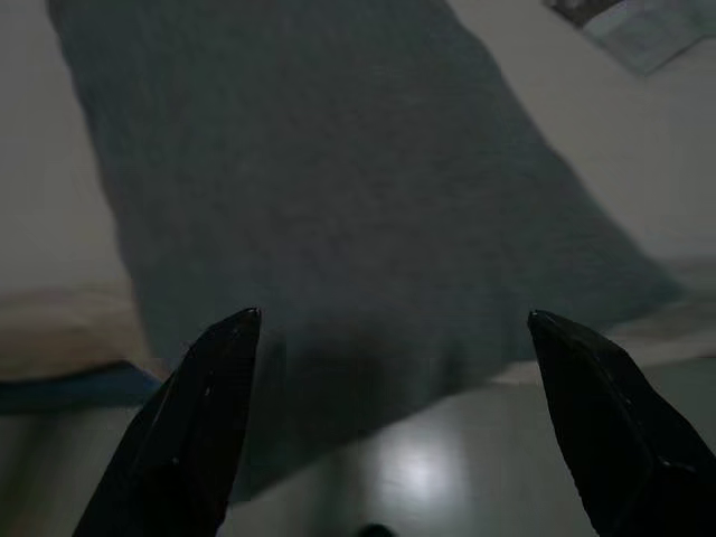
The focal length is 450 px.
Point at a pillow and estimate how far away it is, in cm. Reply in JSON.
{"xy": [335, 189], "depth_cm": 20.8}
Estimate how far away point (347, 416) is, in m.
0.185
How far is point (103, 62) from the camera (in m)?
0.236
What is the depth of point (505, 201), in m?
0.219
